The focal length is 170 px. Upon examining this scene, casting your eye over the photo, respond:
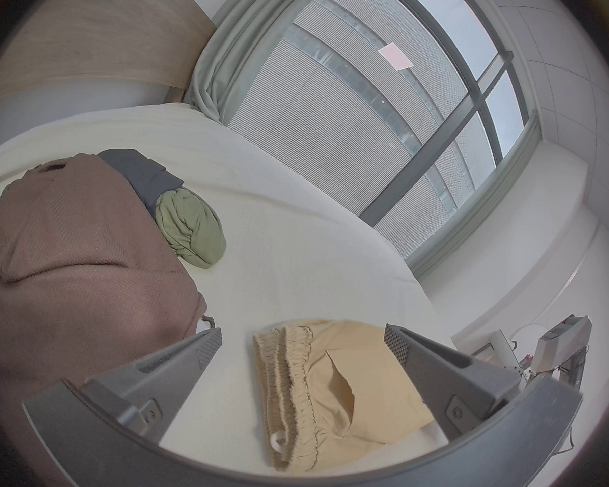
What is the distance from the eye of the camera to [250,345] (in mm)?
186

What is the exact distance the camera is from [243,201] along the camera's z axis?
0.391m

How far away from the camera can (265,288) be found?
0.264 meters

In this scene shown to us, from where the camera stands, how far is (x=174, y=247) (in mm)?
195

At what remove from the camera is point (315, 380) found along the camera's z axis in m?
0.170

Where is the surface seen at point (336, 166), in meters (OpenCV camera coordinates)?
(0.238, -0.567, 1.217)

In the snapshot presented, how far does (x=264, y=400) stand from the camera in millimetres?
140

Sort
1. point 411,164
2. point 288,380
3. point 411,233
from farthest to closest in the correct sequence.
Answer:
point 411,233 → point 411,164 → point 288,380

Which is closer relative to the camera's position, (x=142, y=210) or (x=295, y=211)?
(x=142, y=210)

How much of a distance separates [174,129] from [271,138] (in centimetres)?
71.5

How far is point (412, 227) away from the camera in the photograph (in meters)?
1.536

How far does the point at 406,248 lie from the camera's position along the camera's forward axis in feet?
5.492

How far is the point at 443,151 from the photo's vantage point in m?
1.073

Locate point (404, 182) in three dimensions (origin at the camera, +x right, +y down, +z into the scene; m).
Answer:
(0.806, -0.486, 1.258)

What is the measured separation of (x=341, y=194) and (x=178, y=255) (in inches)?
52.12

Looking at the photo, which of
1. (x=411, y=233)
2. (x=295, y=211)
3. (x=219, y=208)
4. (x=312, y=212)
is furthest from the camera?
(x=411, y=233)

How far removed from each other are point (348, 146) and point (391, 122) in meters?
0.390

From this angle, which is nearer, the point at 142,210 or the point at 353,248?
the point at 142,210

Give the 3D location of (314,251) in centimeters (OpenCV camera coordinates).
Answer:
(2.7, 1.9, 44.9)

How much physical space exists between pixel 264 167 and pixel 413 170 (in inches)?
47.45

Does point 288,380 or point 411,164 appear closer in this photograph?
point 288,380

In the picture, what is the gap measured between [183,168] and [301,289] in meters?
0.358

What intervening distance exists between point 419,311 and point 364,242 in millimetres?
423
